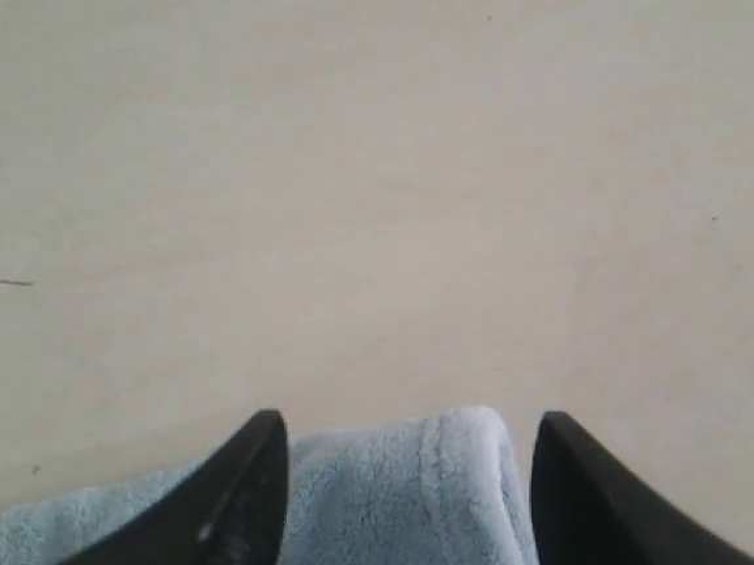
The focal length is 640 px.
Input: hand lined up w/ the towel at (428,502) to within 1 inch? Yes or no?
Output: no
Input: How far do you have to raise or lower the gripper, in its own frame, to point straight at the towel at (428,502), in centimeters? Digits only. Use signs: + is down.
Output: 4.6
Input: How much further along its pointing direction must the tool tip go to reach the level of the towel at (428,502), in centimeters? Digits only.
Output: 4.4
